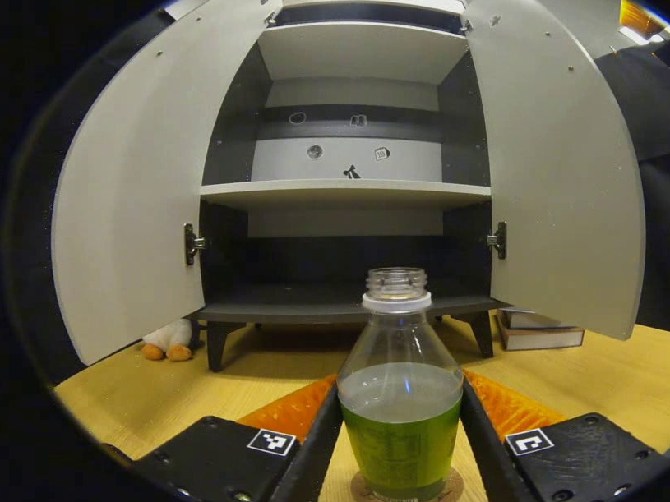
**Range to pixel <423, 363>?
a) 7.1 cm
b) 15.2 cm
c) 4.9 cm
d) 10.4 cm**
d)

**Range to pixel <576, 355>?
a) 18.5 cm
b) 11.3 cm
c) 30.4 cm**
c)

**Range to pixel <417, 137>?
a) 63.0 cm
b) 34.1 cm**
a)

**Range to pixel <575, 191>?
a) 3.9 cm
b) 1.8 cm
c) 18.9 cm
d) 8.6 cm**
c)

**Range to pixel <397, 319>?
a) 2.8 cm
b) 5.6 cm
c) 11.2 cm
d) 22.3 cm**
c)

**Range to pixel <274, 168>?
a) 63.9 cm
b) 90.1 cm**
a)

**Find the depth of pixel <505, 285>.
a) 33.5 cm
b) 64.3 cm**
a)

**Please compute the straight-line distance between pixel <575, 191> and pixel <576, 355>.
a) 26.9 cm
b) 37.9 cm**
b)

